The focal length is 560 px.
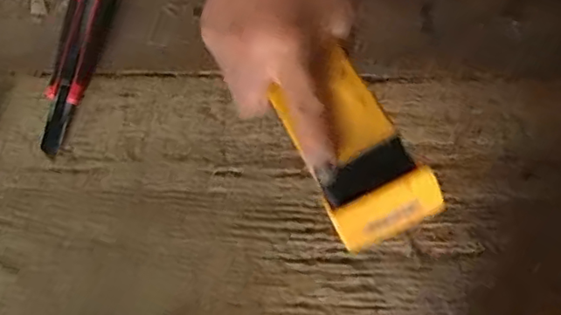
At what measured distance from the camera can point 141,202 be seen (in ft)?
1.55

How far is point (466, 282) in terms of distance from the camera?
1.594ft

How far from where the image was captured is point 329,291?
18.55 inches

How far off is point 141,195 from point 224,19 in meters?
0.19

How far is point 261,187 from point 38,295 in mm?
210

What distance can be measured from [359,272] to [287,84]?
0.21 meters

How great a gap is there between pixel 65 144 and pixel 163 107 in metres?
0.09

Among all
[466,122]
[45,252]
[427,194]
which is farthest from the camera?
[466,122]

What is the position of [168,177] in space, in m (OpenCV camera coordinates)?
(-0.098, 0.017, 0.477)

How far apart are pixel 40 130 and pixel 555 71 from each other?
0.47 m

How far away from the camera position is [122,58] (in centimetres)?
49.8

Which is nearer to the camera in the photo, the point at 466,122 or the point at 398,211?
the point at 398,211

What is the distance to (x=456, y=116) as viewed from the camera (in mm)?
515

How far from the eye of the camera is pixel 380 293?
473mm

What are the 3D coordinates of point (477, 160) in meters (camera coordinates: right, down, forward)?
(0.169, 0.002, 0.509)

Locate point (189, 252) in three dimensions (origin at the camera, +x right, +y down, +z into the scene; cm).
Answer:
(-7.8, 8.1, 46.8)

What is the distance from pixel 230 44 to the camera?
1.150 ft

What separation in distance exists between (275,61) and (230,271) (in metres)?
0.21

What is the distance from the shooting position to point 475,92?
523 mm

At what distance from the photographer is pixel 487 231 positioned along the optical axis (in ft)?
1.63

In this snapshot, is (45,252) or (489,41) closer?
(45,252)

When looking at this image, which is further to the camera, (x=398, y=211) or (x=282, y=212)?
(x=282, y=212)

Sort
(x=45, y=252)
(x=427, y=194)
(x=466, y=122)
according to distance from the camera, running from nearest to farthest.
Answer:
(x=427, y=194) < (x=45, y=252) < (x=466, y=122)
